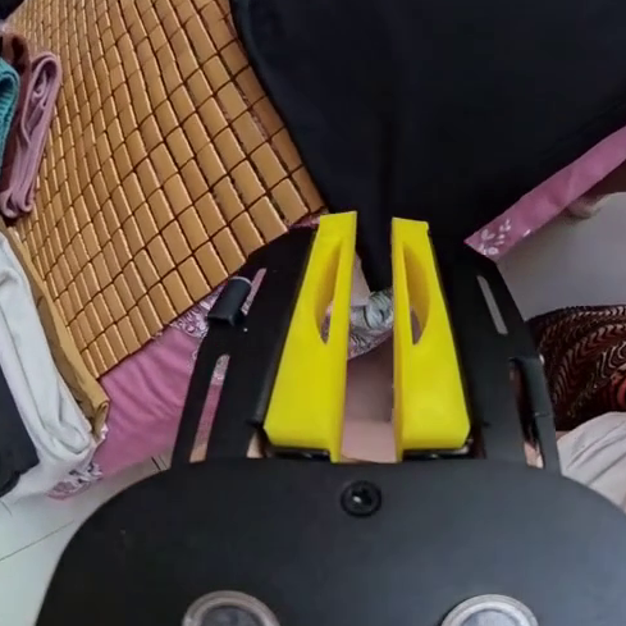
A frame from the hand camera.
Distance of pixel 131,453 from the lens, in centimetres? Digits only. 53.0
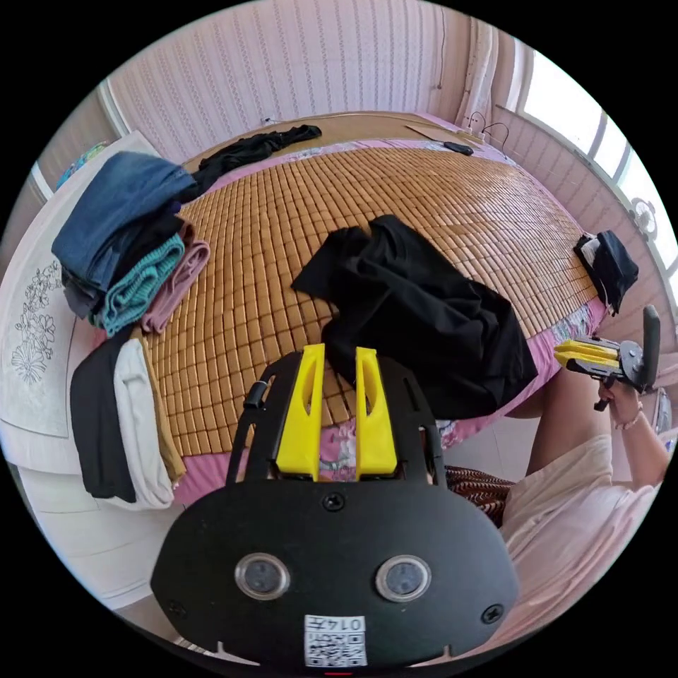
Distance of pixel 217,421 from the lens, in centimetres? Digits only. 31.4
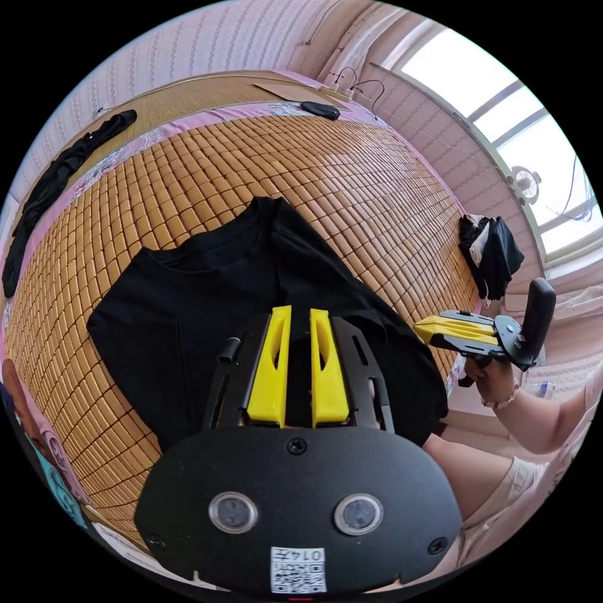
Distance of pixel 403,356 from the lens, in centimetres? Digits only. 28.8
